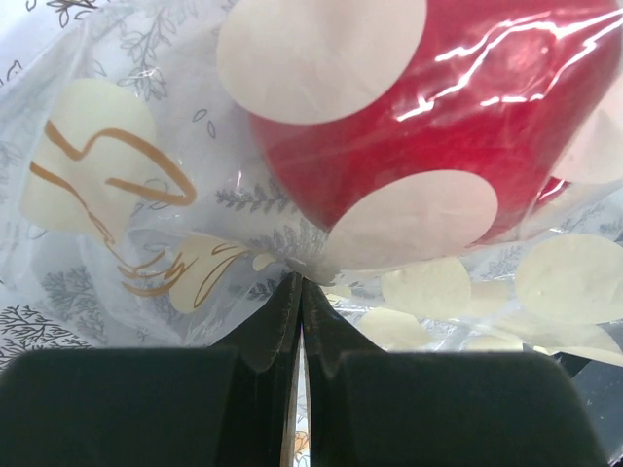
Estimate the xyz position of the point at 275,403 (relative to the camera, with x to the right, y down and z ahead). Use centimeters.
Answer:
(-0.4, 2.1, 4.9)

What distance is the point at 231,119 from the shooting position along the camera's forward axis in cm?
11.0

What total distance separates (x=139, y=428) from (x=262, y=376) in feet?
0.048

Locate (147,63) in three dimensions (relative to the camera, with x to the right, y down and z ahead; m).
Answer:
(-0.040, -0.045, 0.097)

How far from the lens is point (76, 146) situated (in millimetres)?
100

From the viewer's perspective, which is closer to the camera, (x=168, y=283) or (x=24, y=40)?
(x=24, y=40)

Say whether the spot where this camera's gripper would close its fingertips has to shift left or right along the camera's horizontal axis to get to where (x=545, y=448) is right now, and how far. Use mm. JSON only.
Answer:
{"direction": "right", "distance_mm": 20}

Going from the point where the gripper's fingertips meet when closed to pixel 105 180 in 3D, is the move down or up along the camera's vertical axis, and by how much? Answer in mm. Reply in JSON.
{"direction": "up", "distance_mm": 34}

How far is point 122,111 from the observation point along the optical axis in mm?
100

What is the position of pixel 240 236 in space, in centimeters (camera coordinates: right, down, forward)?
(-2.1, 0.0, 13.0)

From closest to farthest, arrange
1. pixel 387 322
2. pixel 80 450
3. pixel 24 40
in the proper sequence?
pixel 80 450 < pixel 24 40 < pixel 387 322

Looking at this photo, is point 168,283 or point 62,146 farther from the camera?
point 168,283

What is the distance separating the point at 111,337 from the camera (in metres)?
0.130

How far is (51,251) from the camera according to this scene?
109 mm

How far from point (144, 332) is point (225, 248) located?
4.2 centimetres

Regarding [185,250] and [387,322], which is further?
[387,322]

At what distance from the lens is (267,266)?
0.454 ft

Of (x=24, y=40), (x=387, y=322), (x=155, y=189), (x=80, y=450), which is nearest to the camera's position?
(x=80, y=450)

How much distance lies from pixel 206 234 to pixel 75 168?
0.042 meters

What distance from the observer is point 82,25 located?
0.088m

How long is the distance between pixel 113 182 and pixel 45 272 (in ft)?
0.114

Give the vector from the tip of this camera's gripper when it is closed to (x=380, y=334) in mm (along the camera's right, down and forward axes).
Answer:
(34, 23, 12)

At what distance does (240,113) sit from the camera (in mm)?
109

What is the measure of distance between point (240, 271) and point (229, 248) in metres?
0.011

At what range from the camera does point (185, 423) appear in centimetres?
3.0

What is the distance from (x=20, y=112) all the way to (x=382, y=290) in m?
0.126

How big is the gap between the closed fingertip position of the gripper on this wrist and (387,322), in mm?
41
